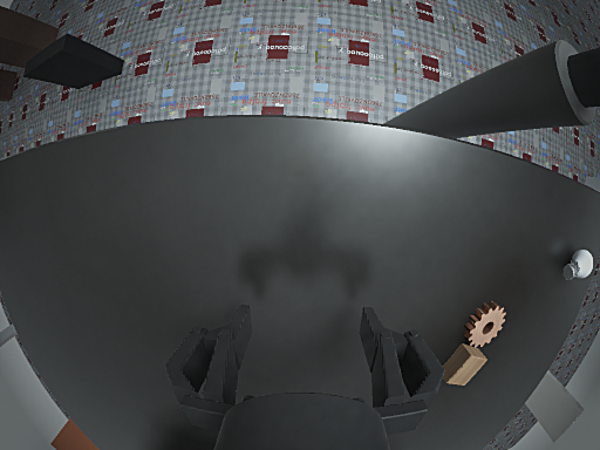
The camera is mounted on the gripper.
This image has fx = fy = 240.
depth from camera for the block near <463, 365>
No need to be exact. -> 6 in
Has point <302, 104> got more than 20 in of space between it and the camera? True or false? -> true
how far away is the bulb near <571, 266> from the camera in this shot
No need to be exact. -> 5 in
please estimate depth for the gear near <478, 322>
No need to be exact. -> 6 in
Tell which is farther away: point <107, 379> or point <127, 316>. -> point <107, 379>
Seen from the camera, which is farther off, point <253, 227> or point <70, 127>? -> point <70, 127>
